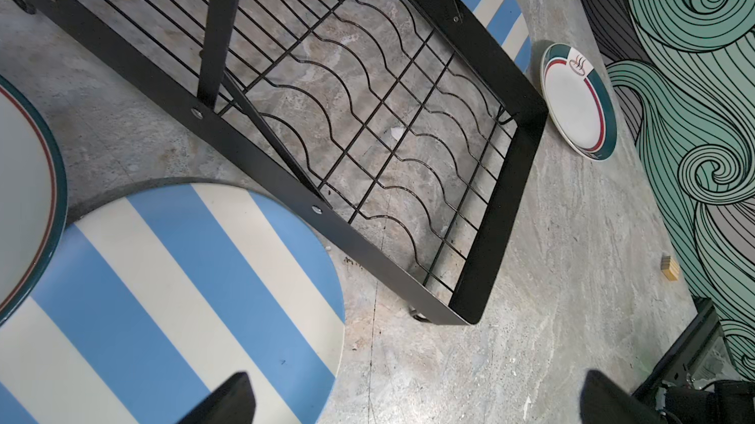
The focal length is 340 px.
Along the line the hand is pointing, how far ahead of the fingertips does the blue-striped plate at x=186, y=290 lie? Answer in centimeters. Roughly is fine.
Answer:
12cm.
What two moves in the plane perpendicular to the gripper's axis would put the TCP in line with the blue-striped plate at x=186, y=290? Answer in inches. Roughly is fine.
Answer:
Left by 6in, then down by 3in.
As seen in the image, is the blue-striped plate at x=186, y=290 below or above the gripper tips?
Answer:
Above.
